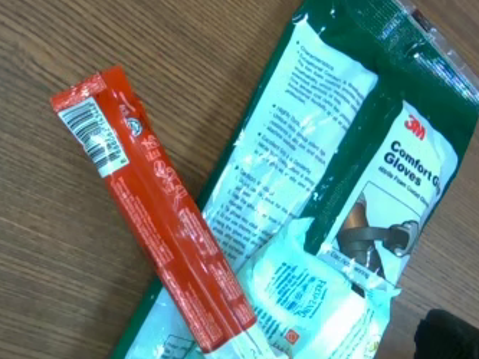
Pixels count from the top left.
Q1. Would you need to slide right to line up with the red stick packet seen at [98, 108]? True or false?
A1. False.

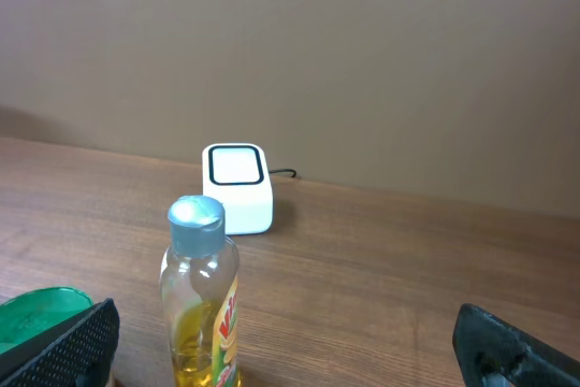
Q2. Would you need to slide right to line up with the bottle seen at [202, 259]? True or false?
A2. False.

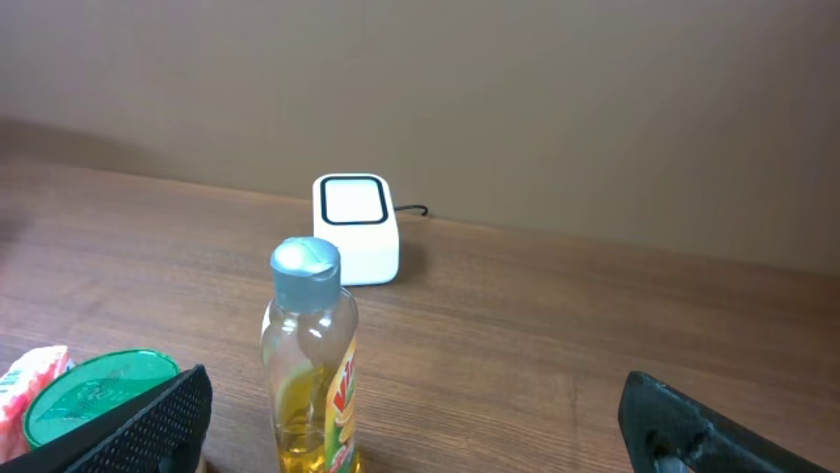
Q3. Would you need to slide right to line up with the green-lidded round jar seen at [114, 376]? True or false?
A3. False.

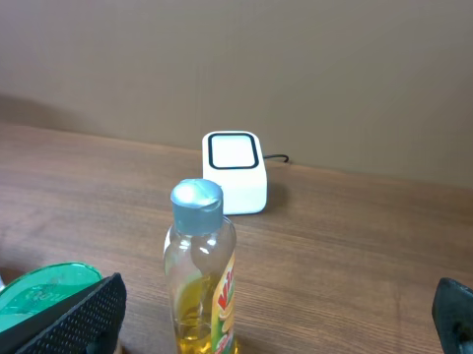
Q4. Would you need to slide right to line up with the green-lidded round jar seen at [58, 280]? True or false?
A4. False.

